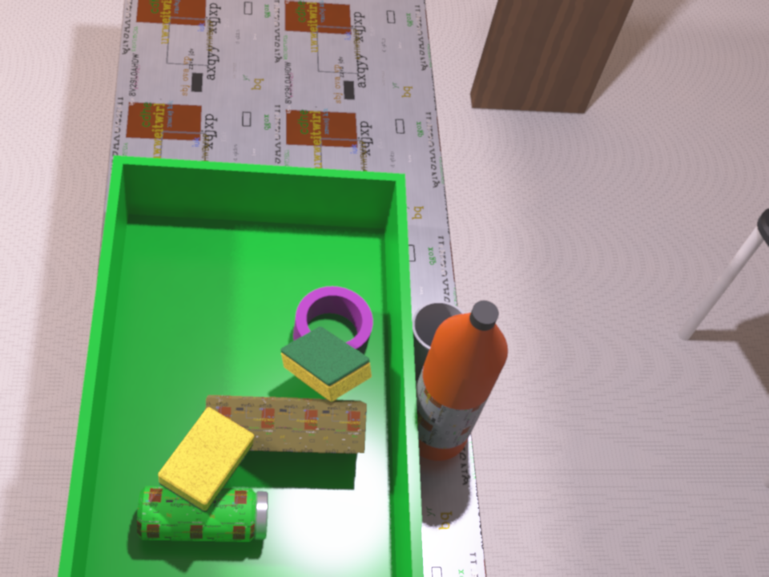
Question: Roughly how far is the jar at [194, 524] from the sponge at [206, 459] in the actual scene?
Answer: Measured point to point, the jar at [194, 524] and the sponge at [206, 459] are 0.08 metres apart.

Question: Depth estimate for the surface at [269, 84], please.
Answer: Seen from the camera, the surface at [269, 84] lies at a depth of 1.73 metres.

Question: Say whether the bottle at [458, 380] is located less than 2 metres from the camera that shot this. Write 1 for yes and 0 for no.
Answer: 1

Question: Is the jar at [194, 524] located more distant from the camera compared to the surface at [761, 305]? Write 1 for yes and 0 for no.
Answer: 0

Question: What's the front-to-back distance from the surface at [275, 293] to the surface at [70, 393], relative to the camera?
Answer: Relative to the surface at [275, 293], the surface at [70, 393] is further back by 0.70 metres.

Question: Which one is closer to the lens, the sponge at [206, 459] or the surface at [544, 199], in this image?
Answer: In this photo, of the sponge at [206, 459] and the surface at [544, 199], the one closer to the camera is the sponge at [206, 459].

Question: Range to the surface at [23, 377]?
Answer: The picture puts the surface at [23, 377] at a depth of 2.23 metres.

Question: Can you measure the bottle at [458, 380] to the surface at [70, 393]?
Answer: distance from the bottle at [458, 380] to the surface at [70, 393] is roughly 1.23 metres

